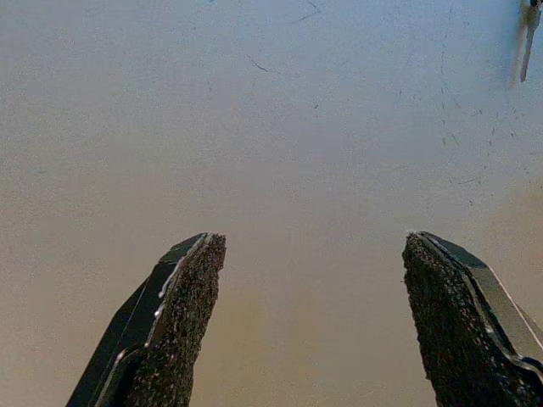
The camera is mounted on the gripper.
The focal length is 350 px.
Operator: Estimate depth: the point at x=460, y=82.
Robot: 0.255 m.
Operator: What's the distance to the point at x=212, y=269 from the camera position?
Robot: 0.107 m.
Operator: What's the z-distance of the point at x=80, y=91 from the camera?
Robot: 0.251 m.
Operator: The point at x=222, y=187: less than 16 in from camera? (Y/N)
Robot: Y.
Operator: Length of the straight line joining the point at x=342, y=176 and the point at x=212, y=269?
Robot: 0.204 m.
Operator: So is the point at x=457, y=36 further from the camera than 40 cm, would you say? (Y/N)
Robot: N.
